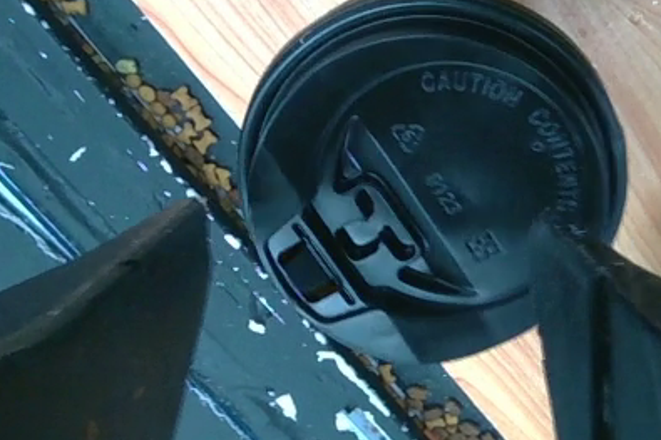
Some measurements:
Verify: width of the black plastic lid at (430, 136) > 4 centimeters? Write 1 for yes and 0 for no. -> 1
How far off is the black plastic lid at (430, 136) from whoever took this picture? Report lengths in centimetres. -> Roughly 15.1 centimeters
